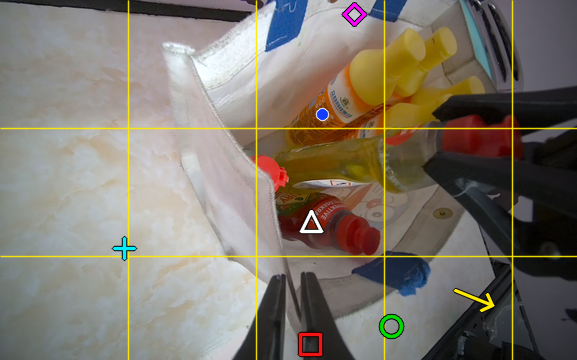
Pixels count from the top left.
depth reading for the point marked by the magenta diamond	201 mm.
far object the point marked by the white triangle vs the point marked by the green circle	The point marked by the green circle.
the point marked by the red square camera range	60 mm.
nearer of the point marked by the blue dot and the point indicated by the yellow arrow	The point marked by the blue dot.
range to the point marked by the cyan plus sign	255 mm.
